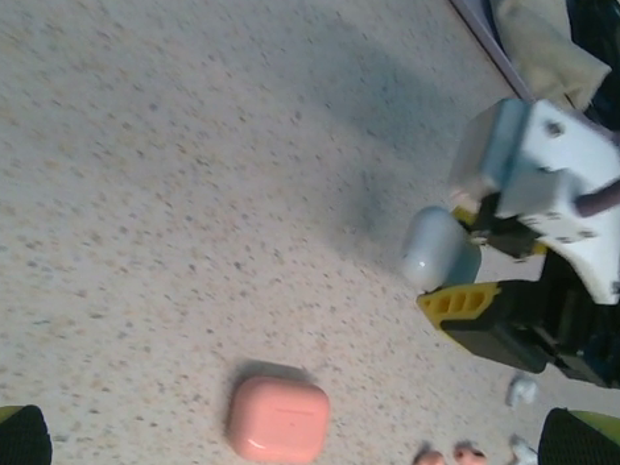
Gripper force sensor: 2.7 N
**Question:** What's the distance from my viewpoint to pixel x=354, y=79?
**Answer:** The depth is 359 millimetres.

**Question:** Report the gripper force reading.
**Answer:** The gripper force sensor reads 2.7 N.

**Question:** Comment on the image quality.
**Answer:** The image is somewhat soft and grainy, with some blur around the gripper.

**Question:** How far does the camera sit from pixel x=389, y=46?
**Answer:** About 385 millimetres.

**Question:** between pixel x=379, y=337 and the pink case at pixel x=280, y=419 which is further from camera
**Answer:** Pixel x=379, y=337 is deeper.

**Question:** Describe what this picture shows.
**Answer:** A black, white and yellow gripper holds a pale, rounded object above a speckled light surface, with a pink rounded-square object and a few small pieces lying nearby.

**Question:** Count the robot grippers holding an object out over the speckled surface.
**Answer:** Just one.

